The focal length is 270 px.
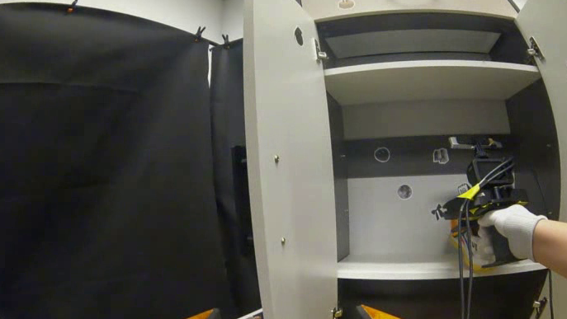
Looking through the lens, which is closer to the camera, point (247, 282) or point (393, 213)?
point (393, 213)

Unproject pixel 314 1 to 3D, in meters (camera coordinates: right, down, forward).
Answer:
(0.064, -0.411, 0.493)

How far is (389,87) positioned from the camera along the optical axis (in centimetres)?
54.9

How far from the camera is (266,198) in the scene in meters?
0.250

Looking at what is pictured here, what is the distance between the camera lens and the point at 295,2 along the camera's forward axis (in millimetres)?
403

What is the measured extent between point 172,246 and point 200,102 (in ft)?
2.152

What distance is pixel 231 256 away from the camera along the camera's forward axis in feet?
3.408

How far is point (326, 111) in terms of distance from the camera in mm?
468

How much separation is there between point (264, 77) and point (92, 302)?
2.884 feet

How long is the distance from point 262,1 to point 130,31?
2.717 ft

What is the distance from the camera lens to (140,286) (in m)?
0.707

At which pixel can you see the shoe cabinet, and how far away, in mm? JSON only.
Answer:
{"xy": [427, 76], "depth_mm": 456}

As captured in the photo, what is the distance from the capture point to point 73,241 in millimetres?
573

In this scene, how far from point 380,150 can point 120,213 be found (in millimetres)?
818

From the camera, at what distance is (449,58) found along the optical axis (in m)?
0.595

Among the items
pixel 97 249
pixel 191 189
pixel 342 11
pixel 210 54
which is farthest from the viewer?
pixel 210 54

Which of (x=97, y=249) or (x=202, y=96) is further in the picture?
(x=202, y=96)

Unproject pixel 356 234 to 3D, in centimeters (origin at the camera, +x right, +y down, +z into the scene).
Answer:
(20.7, 23.5, 69.0)
